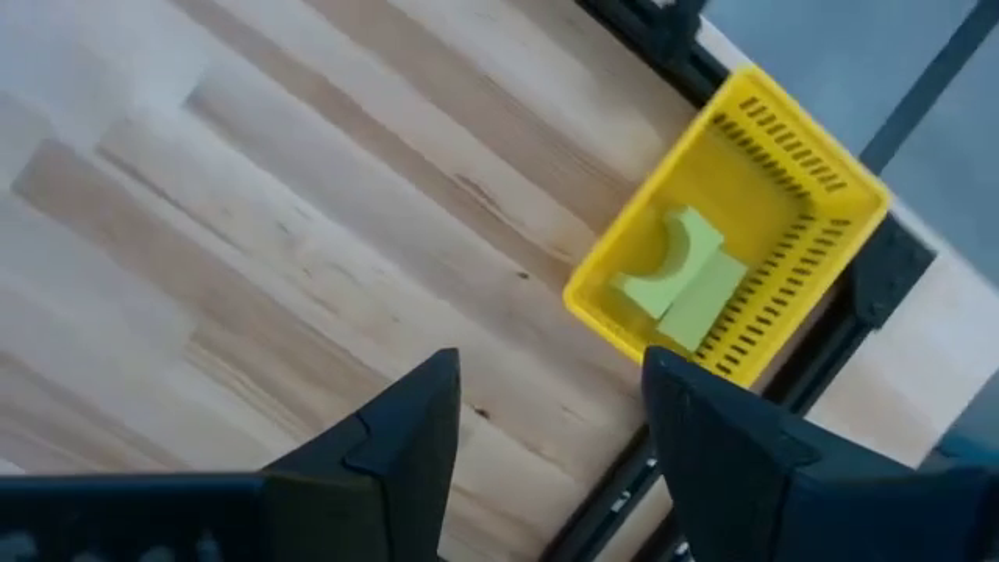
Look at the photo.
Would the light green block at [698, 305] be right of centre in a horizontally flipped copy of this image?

no

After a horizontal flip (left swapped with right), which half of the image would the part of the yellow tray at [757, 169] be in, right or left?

left

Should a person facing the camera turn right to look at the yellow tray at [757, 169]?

no

